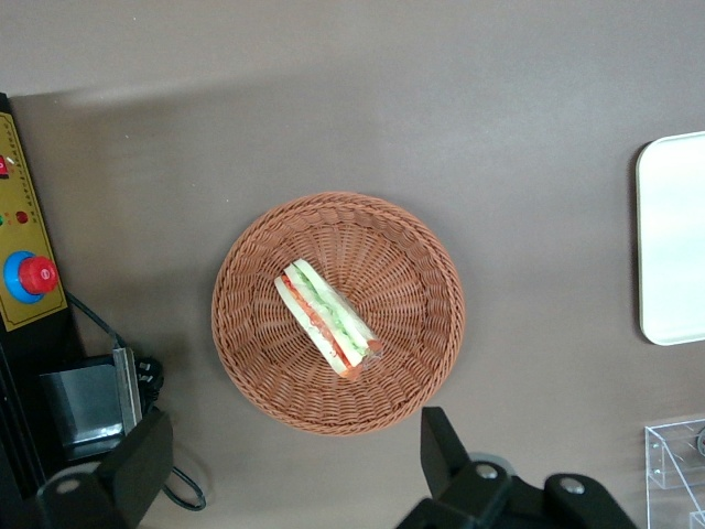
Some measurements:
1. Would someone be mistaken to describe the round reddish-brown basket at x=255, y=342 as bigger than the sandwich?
no
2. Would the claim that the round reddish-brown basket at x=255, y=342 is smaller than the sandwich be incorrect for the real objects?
yes
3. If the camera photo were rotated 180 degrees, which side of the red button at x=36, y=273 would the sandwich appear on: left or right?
left
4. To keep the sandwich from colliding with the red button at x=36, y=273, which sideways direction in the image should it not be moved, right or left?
left
